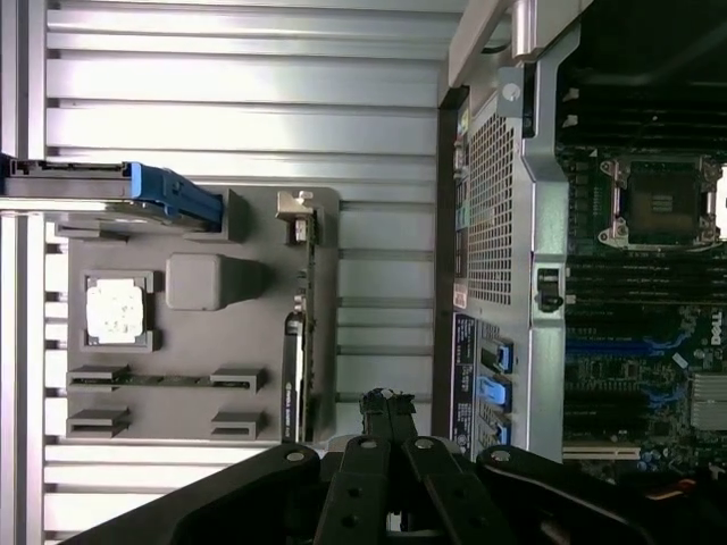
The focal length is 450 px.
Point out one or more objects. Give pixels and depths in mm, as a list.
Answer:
- gpu (298, 346): 290 mm

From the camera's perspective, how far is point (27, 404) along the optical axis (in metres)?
0.367

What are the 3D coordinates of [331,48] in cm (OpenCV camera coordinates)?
(-2.6, -19.0, 36.7)

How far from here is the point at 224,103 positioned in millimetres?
367

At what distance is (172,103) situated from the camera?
366 mm

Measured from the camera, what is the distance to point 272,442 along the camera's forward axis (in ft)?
1.216

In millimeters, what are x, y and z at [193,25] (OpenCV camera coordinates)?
(-139, -208, 364)

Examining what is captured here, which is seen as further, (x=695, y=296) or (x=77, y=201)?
(x=695, y=296)

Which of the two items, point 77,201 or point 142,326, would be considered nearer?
point 77,201

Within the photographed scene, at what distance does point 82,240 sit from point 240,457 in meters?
0.216

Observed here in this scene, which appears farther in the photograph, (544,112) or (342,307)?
(342,307)

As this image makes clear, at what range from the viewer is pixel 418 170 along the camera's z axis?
36.9cm

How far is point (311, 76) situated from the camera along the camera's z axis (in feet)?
1.204

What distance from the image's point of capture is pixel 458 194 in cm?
35.0

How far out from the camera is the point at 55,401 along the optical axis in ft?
1.209

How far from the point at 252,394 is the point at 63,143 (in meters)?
0.260

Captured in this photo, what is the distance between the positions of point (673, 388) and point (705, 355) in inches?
1.50

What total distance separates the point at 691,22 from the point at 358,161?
23.2 cm
